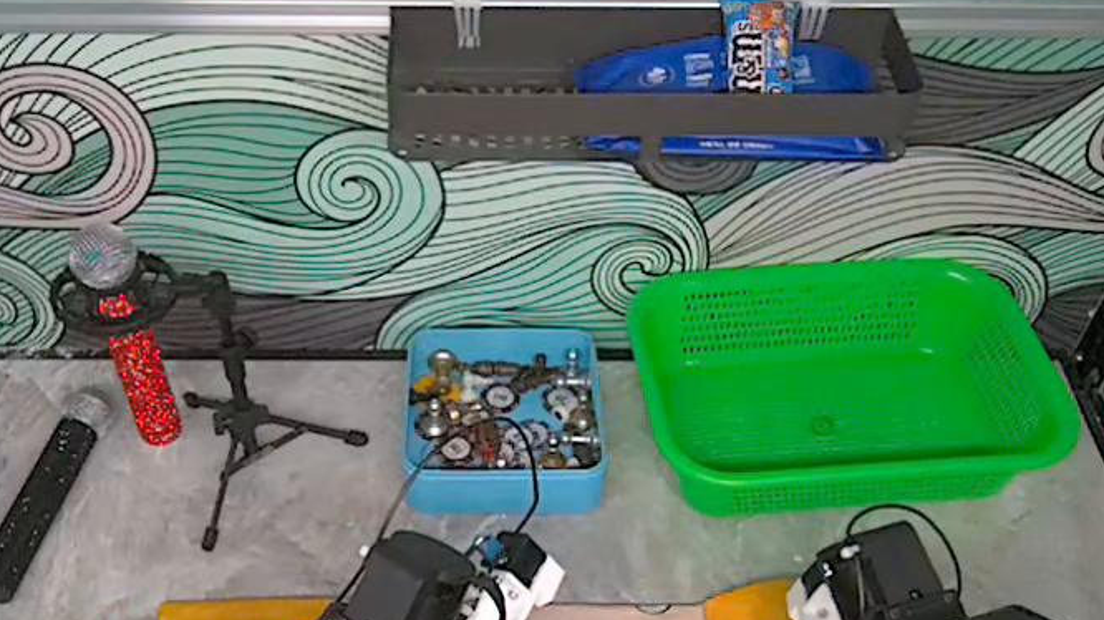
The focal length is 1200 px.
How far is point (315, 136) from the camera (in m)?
1.088
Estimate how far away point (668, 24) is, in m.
0.964
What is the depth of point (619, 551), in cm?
108.9
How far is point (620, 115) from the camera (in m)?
0.910
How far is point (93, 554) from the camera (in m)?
1.084
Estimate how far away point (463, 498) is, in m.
1.134
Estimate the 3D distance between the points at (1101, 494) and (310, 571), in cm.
74.3
